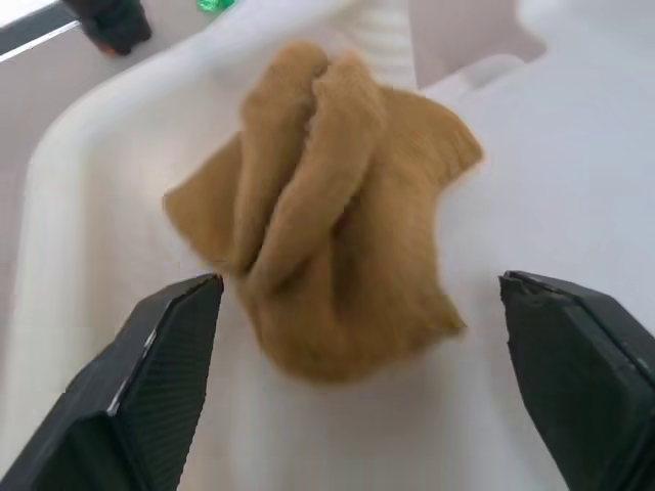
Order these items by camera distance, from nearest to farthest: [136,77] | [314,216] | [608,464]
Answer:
1. [608,464]
2. [314,216]
3. [136,77]

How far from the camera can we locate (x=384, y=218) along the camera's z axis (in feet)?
0.31

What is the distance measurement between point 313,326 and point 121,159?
0.300 ft

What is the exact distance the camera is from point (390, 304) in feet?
0.29

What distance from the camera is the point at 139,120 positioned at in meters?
0.14

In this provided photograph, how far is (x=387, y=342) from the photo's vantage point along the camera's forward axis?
0.09m

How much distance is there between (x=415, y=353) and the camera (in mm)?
89

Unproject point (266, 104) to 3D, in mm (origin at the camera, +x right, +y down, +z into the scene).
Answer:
(-13, -33, 95)

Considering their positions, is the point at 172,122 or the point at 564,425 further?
the point at 172,122

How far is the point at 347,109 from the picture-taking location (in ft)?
0.29

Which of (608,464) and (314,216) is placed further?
(314,216)

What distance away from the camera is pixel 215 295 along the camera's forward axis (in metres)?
0.09

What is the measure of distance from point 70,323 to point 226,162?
56 mm

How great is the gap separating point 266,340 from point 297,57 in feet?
0.22

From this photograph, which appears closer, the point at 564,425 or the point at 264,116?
the point at 564,425

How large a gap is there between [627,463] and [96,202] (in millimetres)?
141

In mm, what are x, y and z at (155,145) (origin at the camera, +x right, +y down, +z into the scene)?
(-57, -34, 138)

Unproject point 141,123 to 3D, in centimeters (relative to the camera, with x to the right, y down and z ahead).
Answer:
(-6.1, -4.2, 13.7)

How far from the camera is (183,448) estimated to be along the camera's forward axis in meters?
0.07

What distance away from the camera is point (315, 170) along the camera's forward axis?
85 mm

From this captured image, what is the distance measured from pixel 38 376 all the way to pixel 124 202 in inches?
2.40

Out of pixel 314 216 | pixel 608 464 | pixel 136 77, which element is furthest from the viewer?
pixel 136 77

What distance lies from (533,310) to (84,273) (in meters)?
0.11
